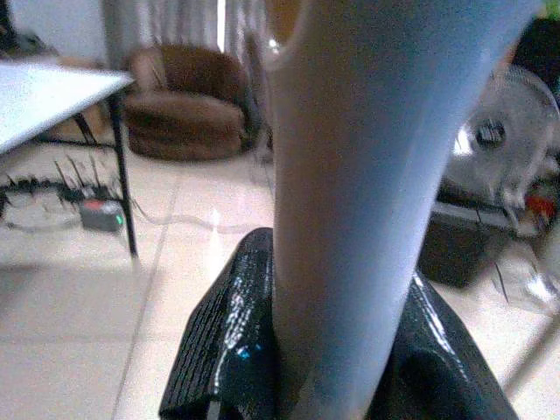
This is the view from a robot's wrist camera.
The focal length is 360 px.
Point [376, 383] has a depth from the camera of 6.1cm.
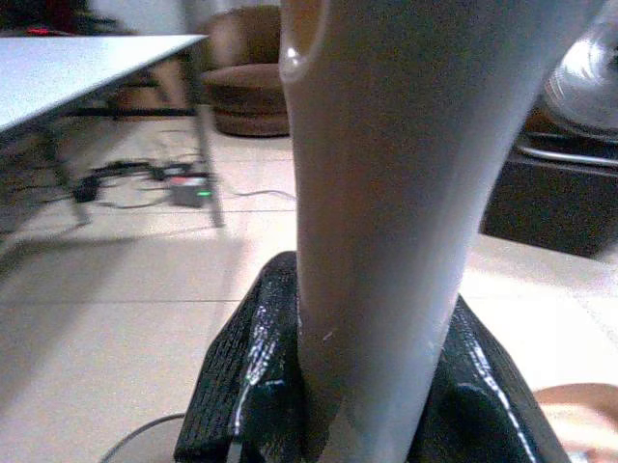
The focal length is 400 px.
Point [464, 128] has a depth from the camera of 4.9cm.
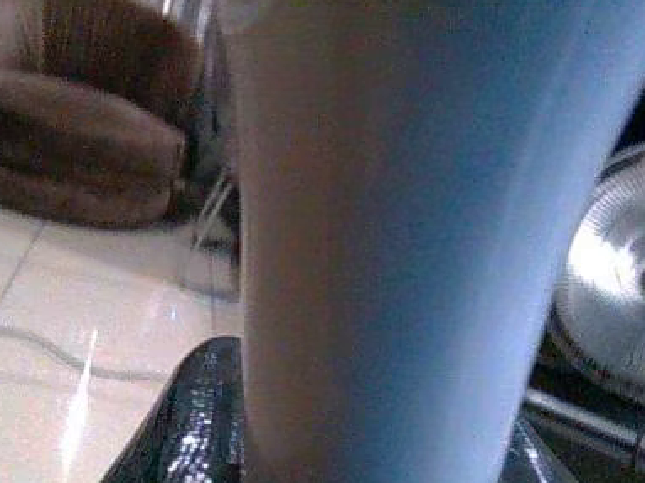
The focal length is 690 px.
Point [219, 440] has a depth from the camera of 6.3cm.
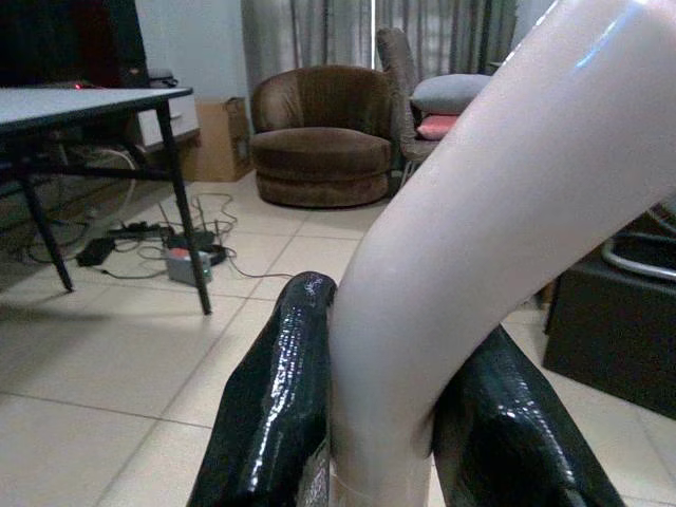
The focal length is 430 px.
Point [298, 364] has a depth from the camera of 5.9cm.
